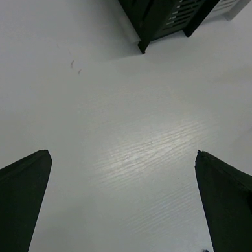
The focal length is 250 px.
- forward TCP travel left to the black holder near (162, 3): 10.3 inches
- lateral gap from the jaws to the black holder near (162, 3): right: 2.0 inches
